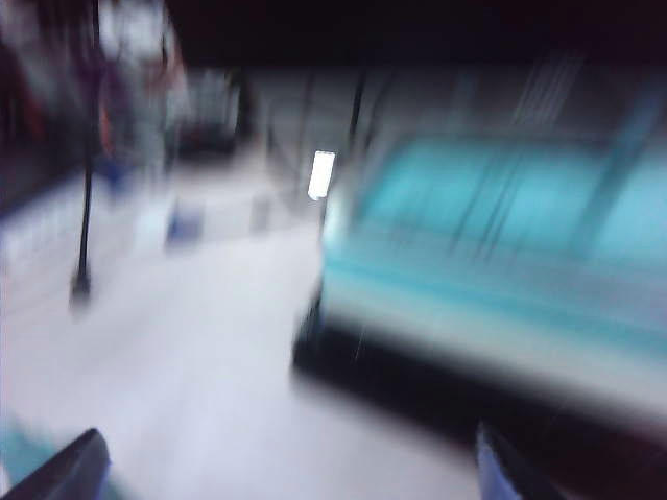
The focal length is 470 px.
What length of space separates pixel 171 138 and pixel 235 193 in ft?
0.576

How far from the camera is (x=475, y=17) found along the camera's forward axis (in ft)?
0.791

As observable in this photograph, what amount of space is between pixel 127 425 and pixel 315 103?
36.3 cm

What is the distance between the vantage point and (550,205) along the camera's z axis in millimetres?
311

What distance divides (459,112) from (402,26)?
16.7 centimetres

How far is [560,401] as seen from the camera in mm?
269

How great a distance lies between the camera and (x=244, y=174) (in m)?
0.642

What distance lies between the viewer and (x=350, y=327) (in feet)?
1.110

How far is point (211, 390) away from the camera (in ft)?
1.255

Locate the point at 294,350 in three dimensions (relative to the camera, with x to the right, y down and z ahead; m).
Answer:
(-0.029, 0.076, 0.360)

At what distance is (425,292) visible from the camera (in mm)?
300

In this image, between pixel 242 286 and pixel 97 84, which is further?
pixel 97 84

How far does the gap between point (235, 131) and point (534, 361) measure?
21.06 inches

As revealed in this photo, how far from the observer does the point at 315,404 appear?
0.354m

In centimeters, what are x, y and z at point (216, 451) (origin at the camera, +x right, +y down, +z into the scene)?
(-8.3, 14.4, 34.1)

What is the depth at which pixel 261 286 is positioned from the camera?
46.6 cm

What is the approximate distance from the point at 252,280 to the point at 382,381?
0.197 metres

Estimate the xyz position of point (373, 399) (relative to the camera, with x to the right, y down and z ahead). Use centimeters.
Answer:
(2.8, 10.5, 33.4)

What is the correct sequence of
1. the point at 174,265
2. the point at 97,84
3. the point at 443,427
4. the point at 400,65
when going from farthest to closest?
the point at 97,84 → the point at 174,265 → the point at 443,427 → the point at 400,65

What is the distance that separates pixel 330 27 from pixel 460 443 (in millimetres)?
271

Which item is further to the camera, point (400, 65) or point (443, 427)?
point (443, 427)

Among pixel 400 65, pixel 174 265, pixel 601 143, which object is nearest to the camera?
pixel 400 65

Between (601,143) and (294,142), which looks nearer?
(601,143)
